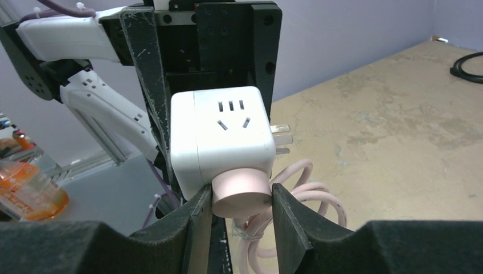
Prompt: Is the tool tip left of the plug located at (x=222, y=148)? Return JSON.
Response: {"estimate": false}

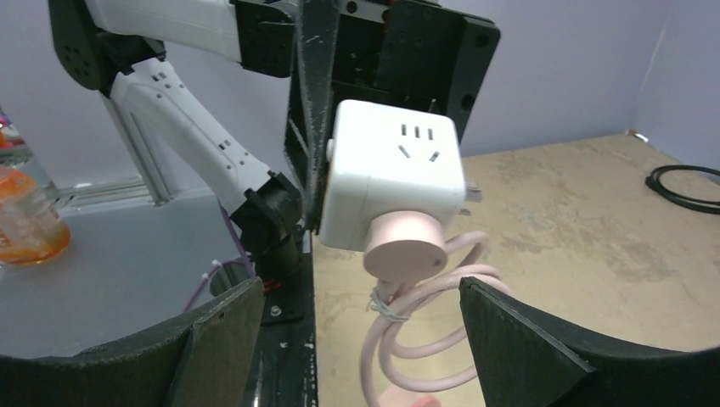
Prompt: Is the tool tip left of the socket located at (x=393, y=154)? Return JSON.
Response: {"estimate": true}

